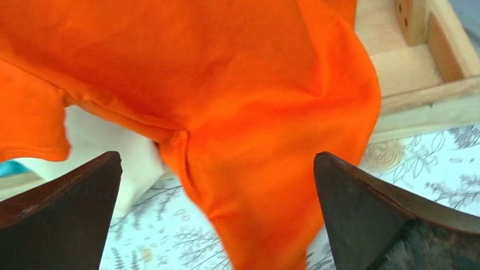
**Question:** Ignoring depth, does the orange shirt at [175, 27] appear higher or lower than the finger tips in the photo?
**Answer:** higher

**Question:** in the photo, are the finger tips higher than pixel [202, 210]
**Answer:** yes

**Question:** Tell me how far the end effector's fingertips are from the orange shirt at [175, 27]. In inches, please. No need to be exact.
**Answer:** 6

